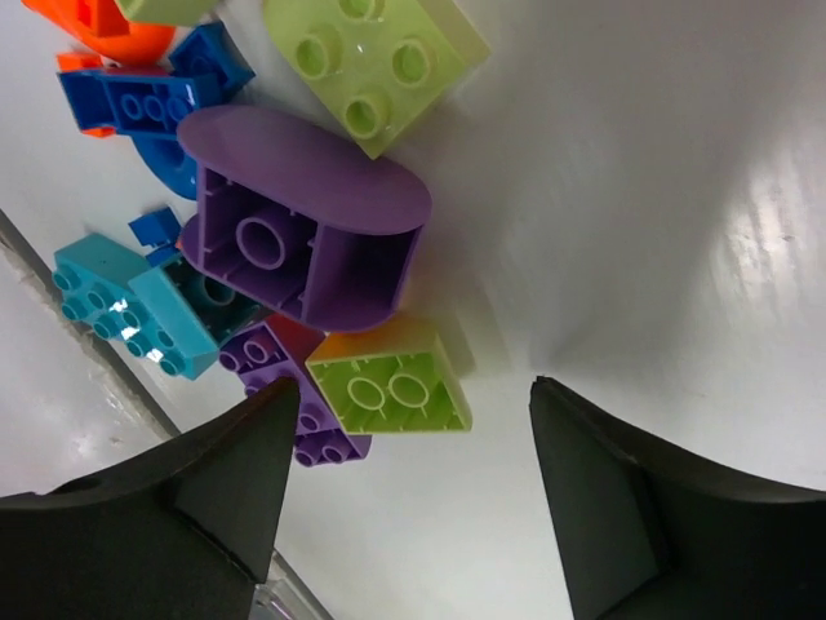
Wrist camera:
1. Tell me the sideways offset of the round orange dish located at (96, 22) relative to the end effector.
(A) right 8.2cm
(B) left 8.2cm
(B) left 8.2cm
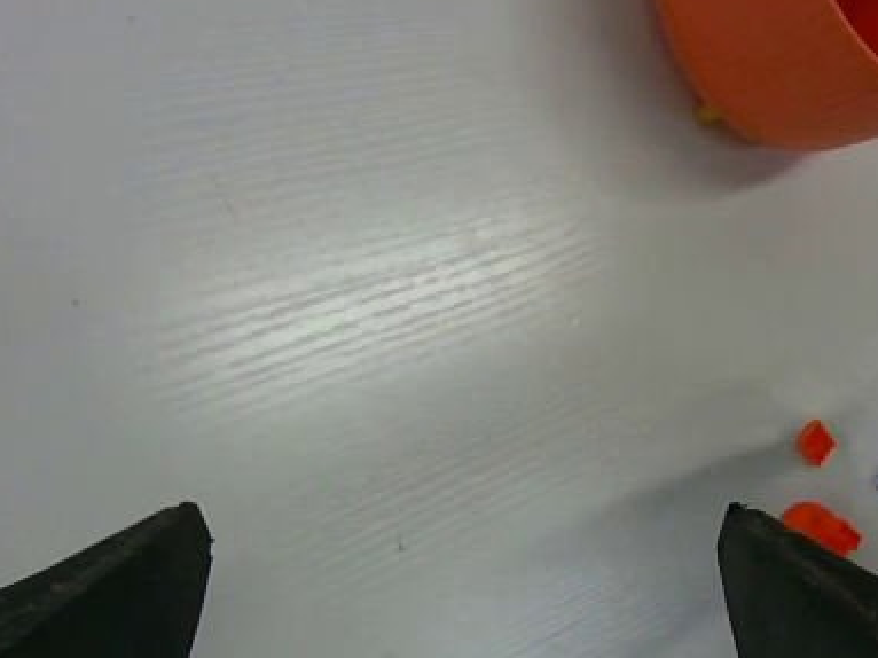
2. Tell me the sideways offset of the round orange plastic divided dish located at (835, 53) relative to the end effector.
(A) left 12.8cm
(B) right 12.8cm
(B) right 12.8cm
